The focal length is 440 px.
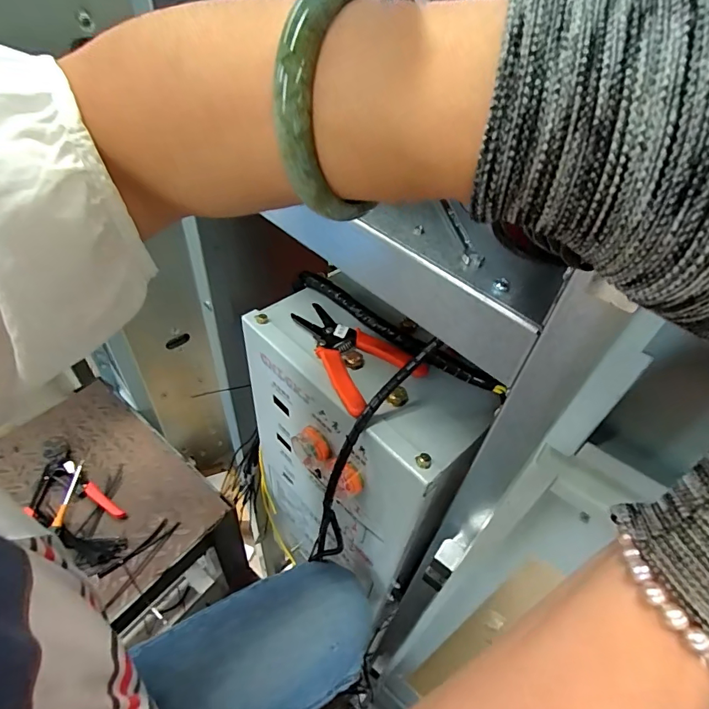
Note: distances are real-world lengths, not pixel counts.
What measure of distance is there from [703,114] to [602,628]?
141 mm

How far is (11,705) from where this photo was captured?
194 mm

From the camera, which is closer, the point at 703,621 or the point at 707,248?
the point at 707,248

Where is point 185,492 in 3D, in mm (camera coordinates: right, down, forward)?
(-267, 217, 697)

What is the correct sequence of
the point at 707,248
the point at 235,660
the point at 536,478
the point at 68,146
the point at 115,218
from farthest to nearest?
1. the point at 235,660
2. the point at 536,478
3. the point at 115,218
4. the point at 68,146
5. the point at 707,248

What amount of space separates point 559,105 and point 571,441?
0.578ft

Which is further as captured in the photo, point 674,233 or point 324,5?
point 324,5

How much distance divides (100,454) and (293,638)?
463 mm

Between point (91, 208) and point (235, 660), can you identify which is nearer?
point (91, 208)

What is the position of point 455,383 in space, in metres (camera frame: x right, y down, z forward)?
(0.101, 0.029, 0.441)

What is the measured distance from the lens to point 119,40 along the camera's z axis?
0.584 ft

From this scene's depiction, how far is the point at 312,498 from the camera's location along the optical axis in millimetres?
636

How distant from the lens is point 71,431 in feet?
2.423

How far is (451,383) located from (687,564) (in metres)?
0.319

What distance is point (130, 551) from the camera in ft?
2.084

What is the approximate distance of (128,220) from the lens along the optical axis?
21.0cm

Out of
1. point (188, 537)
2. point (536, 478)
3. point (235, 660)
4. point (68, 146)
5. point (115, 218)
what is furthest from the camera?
point (188, 537)

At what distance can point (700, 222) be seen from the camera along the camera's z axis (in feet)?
0.290

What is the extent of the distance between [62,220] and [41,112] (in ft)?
0.141

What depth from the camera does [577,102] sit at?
0.298 ft

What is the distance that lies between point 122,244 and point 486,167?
0.180 m

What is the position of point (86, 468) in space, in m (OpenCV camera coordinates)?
(-0.430, 0.183, 0.707)

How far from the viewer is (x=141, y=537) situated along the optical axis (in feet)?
2.132
